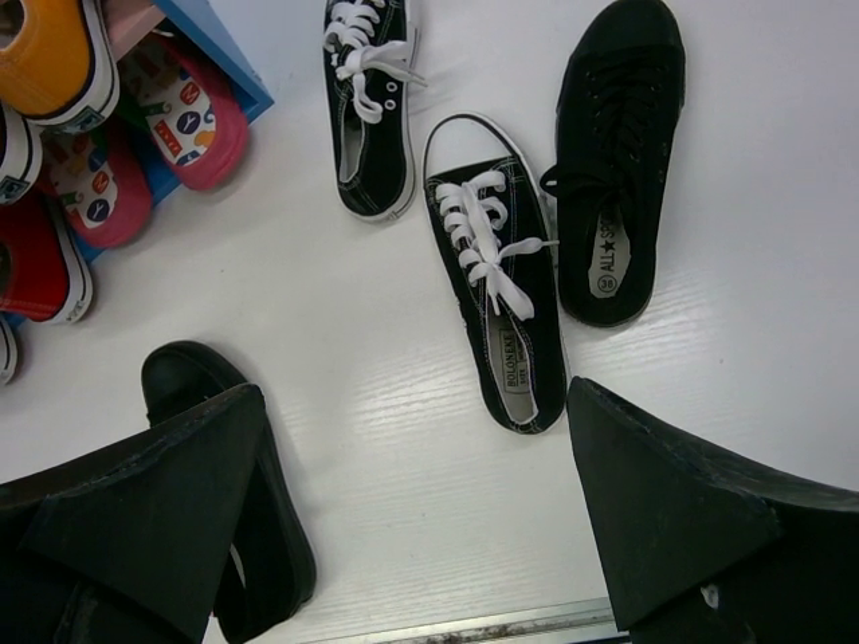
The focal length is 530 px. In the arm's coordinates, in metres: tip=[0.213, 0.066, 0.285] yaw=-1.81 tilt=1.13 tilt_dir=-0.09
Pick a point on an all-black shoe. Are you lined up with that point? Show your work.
All-black shoe: pixel (270, 573)
Where the gripper would land if lowered straight down: (519, 424)
Error right in the picture ~ -0.195 m
Error up in the picture ~ -0.102 m
Picture right, in the arm's axes = (cos(yaw), sin(yaw)) = (cos(-1.81), sin(-1.81)) = (-0.237, -0.972)
Picture up, in the arm's axes = (-sin(yaw), cos(yaw)) = (0.972, -0.237)
Move = error right * picture right + error up * picture up = -0.195 * (-0.237, -0.972) + (-0.102) * (0.972, -0.237) = (-0.053, 0.214) m
New position = tip + move = (0.213, 0.066) + (-0.053, 0.214) = (0.160, 0.280) m
Distance to move = sqrt((-0.053)**2 + 0.214**2) = 0.220 m
Lined up (within 0.02 m)? 0.220 >= 0.02, so no
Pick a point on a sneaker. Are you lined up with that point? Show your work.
Sneaker: pixel (371, 34)
Where the gripper would land if lowered straight down: (519, 424)
Error right in the picture ~ -0.104 m
Error up in the picture ~ 0.317 m
Picture right, in the arm's axes = (cos(yaw), sin(yaw)) = (cos(-1.81), sin(-1.81)) = (-0.237, -0.972)
Picture up, in the arm's axes = (-sin(yaw), cos(yaw)) = (0.972, -0.237)
Move = error right * picture right + error up * picture up = -0.104 * (-0.237, -0.972) + 0.317 * (0.972, -0.237) = (0.333, 0.026) m
New position = tip + move = (0.213, 0.066) + (0.333, 0.026) = (0.546, 0.092) m
Distance to move = sqrt(0.333**2 + 0.026**2) = 0.334 m
Lined up (within 0.02 m)? 0.334 >= 0.02, so no
